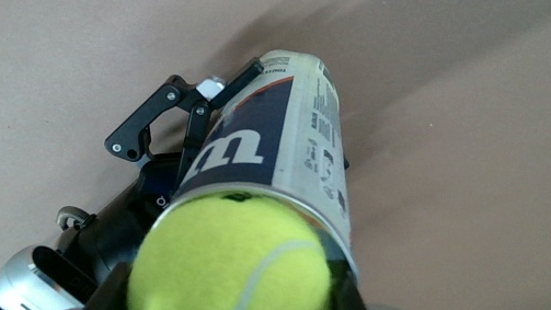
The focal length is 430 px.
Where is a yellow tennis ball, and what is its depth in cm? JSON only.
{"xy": [229, 283], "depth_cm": 12.2}
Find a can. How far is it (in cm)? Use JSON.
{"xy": [273, 146], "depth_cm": 17.9}
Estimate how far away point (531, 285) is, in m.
0.399
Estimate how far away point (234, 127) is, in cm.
20.3
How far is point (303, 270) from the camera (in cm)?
13.0
